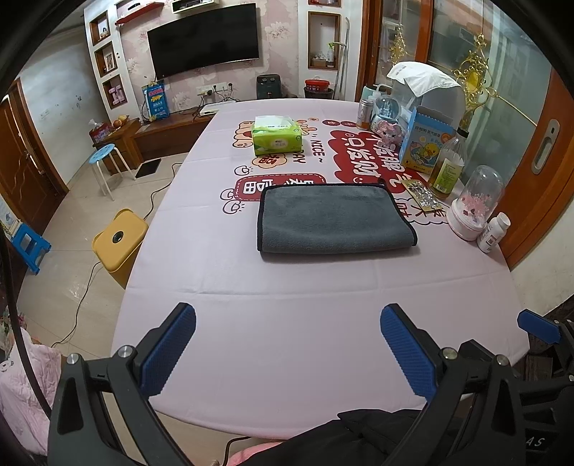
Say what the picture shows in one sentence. A black gripper with blue pads reaches over a pale pink table that holds a folded dark grey cloth, a green and white packet and a cluster of containers, with a television on the wall beyond.
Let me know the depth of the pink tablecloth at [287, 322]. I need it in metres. 0.321 metres
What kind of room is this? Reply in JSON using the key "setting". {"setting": "living or dining room of a home"}
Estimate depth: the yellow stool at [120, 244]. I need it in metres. 0.798 metres
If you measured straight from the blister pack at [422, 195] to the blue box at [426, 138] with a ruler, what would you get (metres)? 0.170 metres
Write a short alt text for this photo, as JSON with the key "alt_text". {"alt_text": "A robot gripper's view over a table in a home, with household items on top"}
